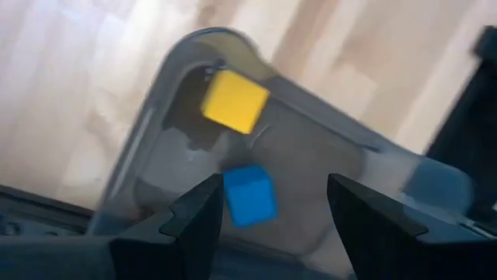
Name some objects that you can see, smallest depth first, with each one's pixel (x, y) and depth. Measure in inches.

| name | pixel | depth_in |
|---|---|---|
| black plastic part | [22, 213] | 5.9 |
| yellow cube | [232, 100] | 5.9 |
| blue cube | [249, 192] | 6.7 |
| clear plastic container | [299, 138] | 8.2 |

